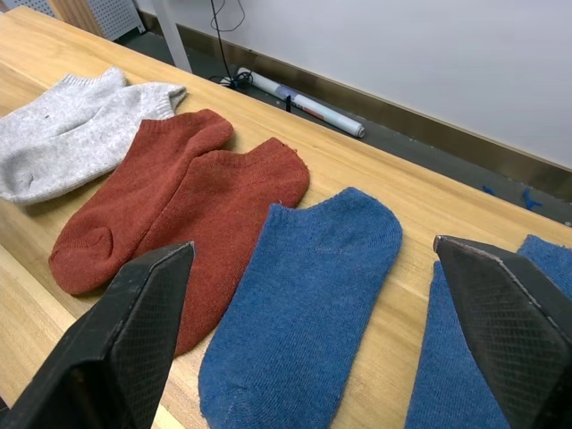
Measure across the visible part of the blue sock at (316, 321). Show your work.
Physical span ≈ 8.0 cm
Endpoints: (237, 290), (360, 338)
Span in the image = sqrt((360 - 237)^2 + (338 - 290)^2) = 132 px
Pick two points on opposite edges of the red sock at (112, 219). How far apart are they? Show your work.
Physical span ≈ 18.1 cm
Endpoints: (59, 285), (200, 111)
Span in the image = sqrt((200 - 59)^2 + (285 - 111)^2) = 224 px
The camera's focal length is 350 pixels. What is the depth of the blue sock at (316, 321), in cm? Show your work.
Distance from the camera = focal length * physical span / span in the image = 350 * 8.0 / 132 = 21.2 cm
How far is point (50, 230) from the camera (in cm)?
27.7
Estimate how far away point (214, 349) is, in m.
0.203
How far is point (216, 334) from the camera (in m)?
0.207
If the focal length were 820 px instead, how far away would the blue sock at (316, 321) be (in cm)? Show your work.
Distance from the camera = focal length * physical span / span in the image = 820 * 8.0 / 132 = 49.7 cm
